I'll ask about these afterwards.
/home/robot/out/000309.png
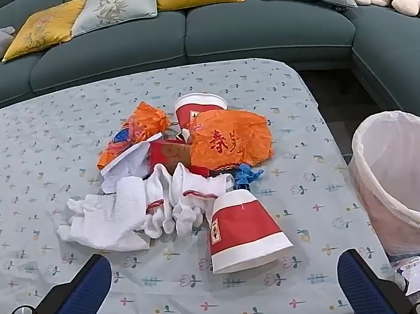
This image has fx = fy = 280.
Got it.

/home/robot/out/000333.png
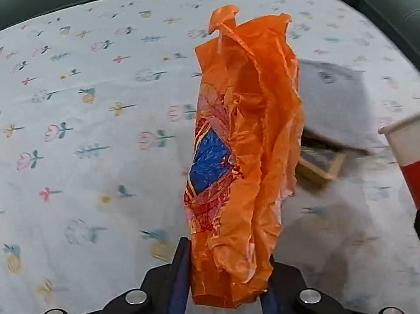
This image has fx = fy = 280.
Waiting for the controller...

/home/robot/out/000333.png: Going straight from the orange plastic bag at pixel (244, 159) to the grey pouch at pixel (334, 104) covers 13.0 centimeters.
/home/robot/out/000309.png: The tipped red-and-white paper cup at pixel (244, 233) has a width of 7.7 centimeters.
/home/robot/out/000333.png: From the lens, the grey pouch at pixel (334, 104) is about 19.1 centimeters away.
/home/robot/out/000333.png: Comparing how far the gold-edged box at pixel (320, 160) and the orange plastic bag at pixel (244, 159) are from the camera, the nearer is the orange plastic bag.
